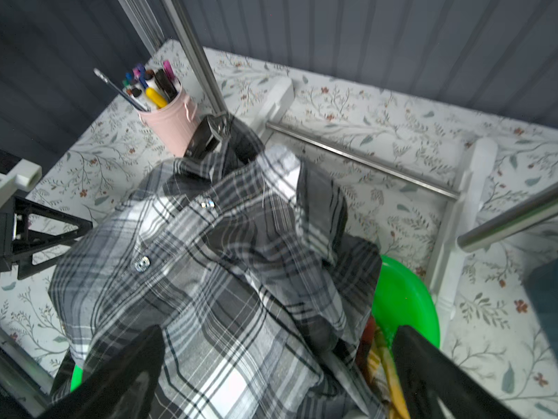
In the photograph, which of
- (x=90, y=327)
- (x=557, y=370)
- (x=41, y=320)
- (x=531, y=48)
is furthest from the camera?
(x=41, y=320)

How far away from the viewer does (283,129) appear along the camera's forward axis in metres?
0.462

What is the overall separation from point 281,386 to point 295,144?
1.264 ft

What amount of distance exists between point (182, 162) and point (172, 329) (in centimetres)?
20.4

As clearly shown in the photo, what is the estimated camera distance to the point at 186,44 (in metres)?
0.255

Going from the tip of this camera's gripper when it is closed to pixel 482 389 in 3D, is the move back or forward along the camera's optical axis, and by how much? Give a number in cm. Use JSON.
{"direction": "back", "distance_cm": 3.0}

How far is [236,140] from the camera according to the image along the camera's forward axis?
0.302 m

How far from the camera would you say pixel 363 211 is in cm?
40.1

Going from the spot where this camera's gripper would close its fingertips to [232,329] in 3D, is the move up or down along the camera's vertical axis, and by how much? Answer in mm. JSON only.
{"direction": "down", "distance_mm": 42}

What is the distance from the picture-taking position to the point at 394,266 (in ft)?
0.894

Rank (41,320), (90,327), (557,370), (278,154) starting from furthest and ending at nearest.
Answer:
(41,320) → (557,370) → (90,327) → (278,154)

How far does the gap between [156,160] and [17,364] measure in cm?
38.8

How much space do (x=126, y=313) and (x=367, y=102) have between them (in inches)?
20.45

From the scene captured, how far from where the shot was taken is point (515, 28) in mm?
334

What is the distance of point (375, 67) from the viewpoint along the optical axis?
0.472 m

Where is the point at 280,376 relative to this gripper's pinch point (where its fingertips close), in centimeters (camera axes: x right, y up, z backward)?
(-0.1, -7.0, -8.6)

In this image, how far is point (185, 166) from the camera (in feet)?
1.080

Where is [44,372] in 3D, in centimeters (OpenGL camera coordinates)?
(-36.8, -23.8, -37.8)

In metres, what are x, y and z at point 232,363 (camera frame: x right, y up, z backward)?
(-0.036, -0.112, -0.186)

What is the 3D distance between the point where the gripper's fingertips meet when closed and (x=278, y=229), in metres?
0.086

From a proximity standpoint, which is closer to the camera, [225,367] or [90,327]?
[225,367]

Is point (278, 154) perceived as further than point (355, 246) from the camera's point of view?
No

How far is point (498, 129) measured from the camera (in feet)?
1.397

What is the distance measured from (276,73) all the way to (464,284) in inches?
21.32

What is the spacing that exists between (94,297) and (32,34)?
578 millimetres

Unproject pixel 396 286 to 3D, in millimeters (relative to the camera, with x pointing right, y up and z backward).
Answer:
(141, -86, -280)

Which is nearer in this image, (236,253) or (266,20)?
(236,253)
